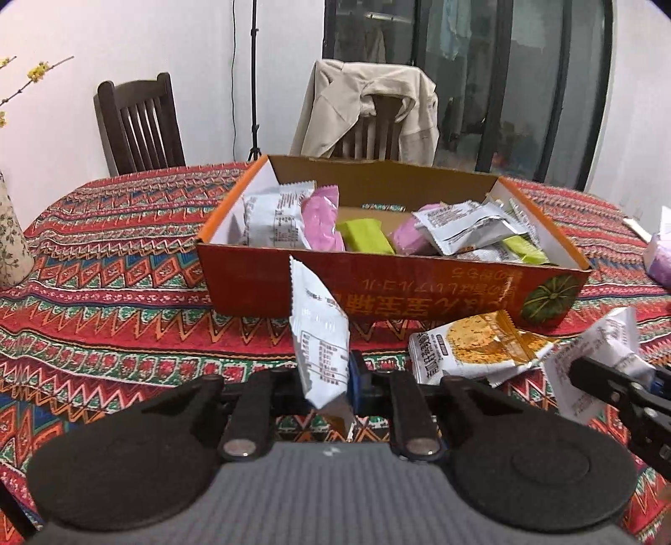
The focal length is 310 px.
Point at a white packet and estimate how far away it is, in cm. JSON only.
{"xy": [273, 216], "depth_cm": 21.9}
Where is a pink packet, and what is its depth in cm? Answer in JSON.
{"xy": [320, 207], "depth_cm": 25.6}
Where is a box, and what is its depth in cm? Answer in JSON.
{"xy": [248, 281], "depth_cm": 22.4}
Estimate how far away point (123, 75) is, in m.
0.587
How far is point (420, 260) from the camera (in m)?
0.205
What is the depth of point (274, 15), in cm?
121.3
